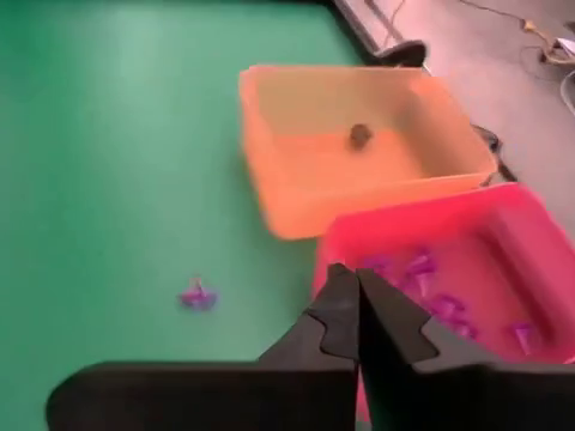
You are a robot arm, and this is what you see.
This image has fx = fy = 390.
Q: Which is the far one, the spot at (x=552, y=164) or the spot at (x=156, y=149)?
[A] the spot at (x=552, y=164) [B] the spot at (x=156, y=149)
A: [A] the spot at (x=552, y=164)
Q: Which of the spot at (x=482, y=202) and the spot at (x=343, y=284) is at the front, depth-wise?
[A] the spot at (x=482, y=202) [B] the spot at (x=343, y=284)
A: [B] the spot at (x=343, y=284)
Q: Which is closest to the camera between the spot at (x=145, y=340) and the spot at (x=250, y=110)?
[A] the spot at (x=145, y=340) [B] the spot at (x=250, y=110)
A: [A] the spot at (x=145, y=340)
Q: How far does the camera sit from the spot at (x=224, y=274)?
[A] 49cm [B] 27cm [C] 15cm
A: [B] 27cm
